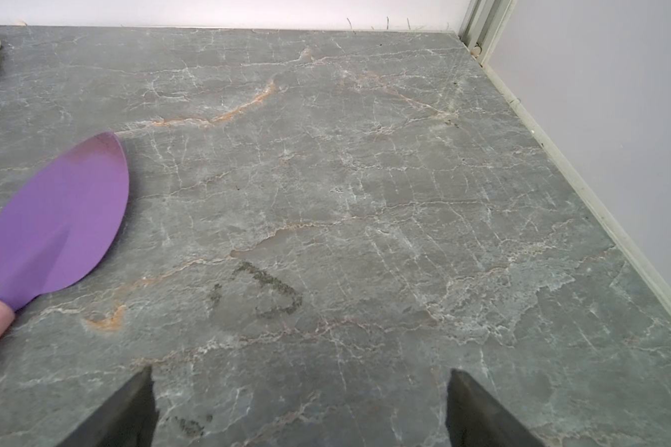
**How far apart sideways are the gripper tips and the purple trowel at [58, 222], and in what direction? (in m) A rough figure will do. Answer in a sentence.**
The TCP must translate sideways to align with the purple trowel at [58, 222], by 0.14 meters to the left.

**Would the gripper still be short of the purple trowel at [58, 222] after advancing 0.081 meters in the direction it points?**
yes

